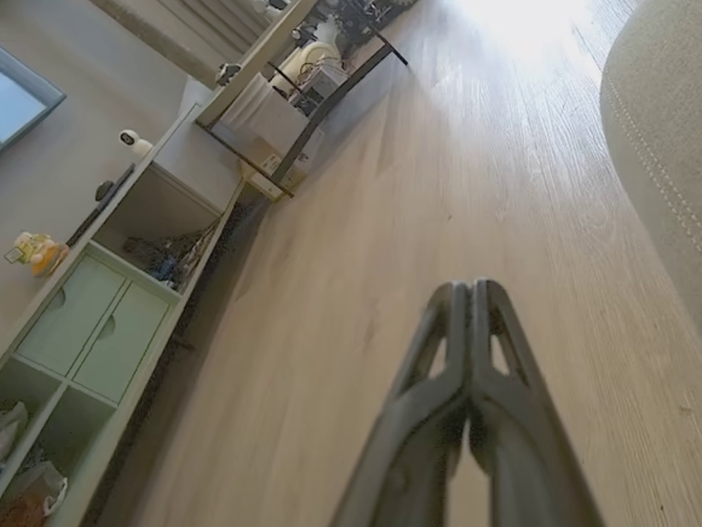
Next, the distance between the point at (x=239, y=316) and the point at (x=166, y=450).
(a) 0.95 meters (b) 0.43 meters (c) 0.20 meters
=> b
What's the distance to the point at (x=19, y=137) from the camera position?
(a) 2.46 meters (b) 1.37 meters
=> a
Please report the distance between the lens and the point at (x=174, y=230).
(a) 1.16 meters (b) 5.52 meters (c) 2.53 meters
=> c
